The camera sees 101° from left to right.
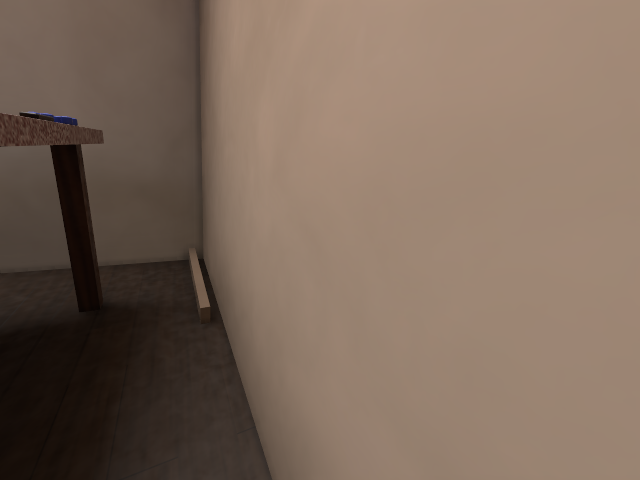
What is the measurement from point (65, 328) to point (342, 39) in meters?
1.357

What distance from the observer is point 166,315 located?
115.9 cm

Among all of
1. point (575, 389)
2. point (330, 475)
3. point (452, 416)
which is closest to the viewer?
point (575, 389)

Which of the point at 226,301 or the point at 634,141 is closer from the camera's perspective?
the point at 634,141

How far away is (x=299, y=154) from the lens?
1.343ft

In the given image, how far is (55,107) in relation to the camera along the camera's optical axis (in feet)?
4.082

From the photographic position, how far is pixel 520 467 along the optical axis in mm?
160

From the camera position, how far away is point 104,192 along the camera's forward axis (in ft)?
4.685

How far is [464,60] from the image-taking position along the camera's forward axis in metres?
0.179

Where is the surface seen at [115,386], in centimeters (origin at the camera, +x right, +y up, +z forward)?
(-62.2, -44.6, 80.4)

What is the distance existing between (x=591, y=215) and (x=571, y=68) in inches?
2.92

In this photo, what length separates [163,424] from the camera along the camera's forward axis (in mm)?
712

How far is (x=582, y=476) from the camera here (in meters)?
0.135

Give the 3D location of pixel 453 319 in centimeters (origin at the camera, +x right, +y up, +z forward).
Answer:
(9.8, -5.9, 19.5)

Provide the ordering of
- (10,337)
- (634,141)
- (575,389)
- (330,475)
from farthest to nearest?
1. (10,337)
2. (330,475)
3. (575,389)
4. (634,141)

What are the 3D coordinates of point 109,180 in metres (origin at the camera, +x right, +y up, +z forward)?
(-1.134, 0.321, 1.422)

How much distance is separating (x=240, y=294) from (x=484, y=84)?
794 mm

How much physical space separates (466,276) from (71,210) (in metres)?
1.330

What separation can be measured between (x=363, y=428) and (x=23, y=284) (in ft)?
5.761

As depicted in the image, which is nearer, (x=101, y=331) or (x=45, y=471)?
(x=45, y=471)

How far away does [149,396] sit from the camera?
78.5 cm

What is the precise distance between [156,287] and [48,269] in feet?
2.015

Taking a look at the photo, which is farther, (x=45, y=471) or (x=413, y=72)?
(x=45, y=471)
